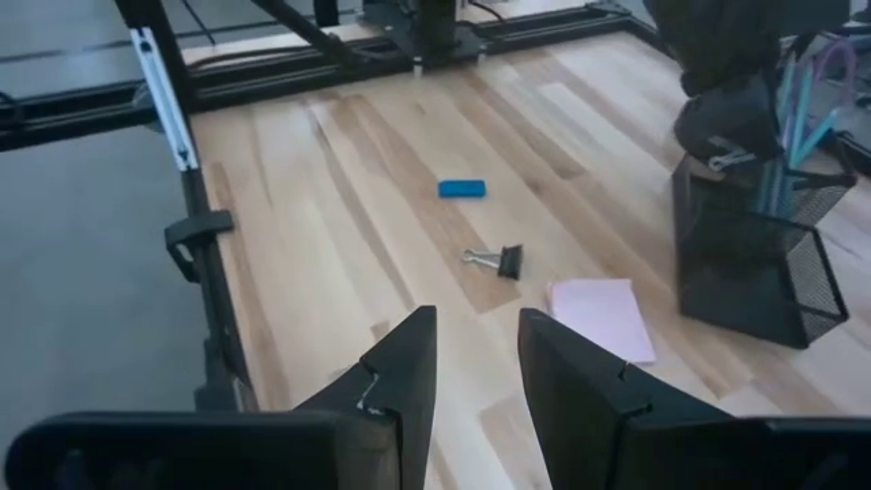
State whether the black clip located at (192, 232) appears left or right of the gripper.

left

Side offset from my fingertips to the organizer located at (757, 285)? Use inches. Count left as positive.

-11.3

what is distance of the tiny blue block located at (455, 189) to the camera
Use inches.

18.6

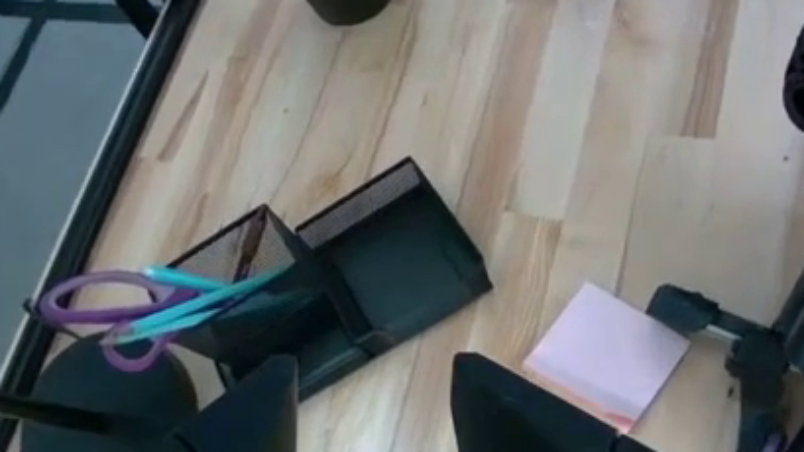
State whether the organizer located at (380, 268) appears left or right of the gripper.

right

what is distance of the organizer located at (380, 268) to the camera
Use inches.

19.6

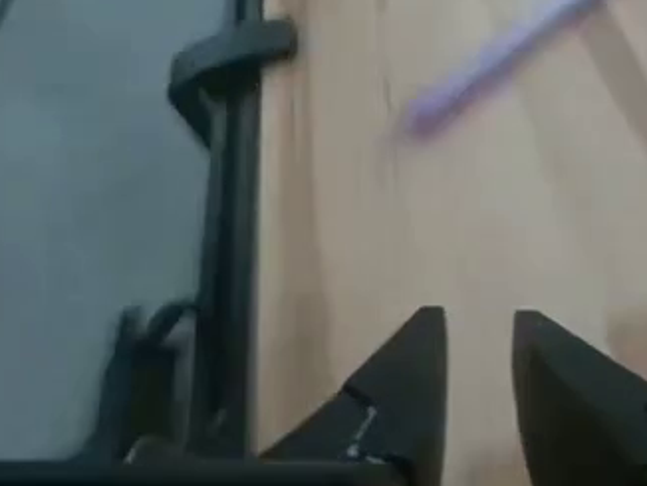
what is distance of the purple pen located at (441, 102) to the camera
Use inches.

9.1

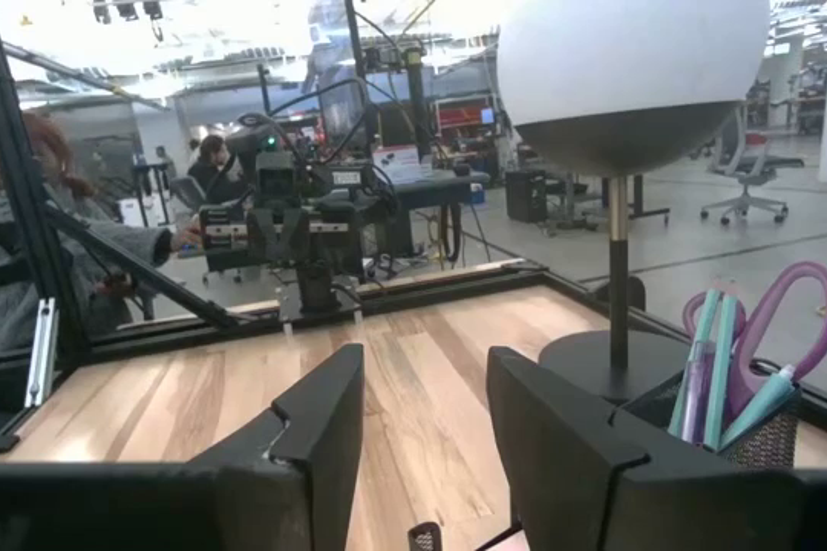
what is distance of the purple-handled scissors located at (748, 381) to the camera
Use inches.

10.9

